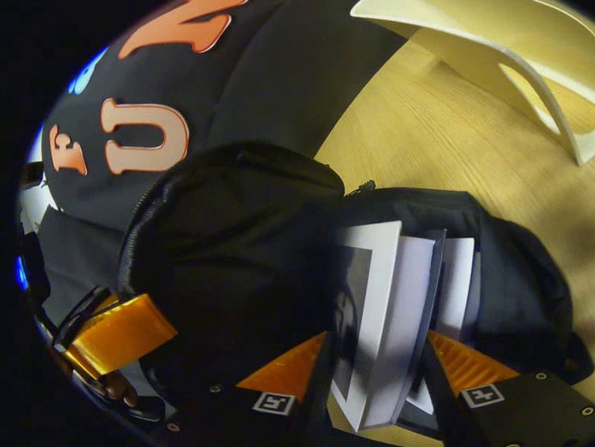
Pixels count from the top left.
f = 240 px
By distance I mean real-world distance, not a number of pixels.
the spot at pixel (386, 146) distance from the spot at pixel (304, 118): 32.5cm.
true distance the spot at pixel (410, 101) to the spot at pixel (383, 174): 14.0cm.
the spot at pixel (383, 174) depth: 31.6cm.
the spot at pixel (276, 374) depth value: 8.3cm.
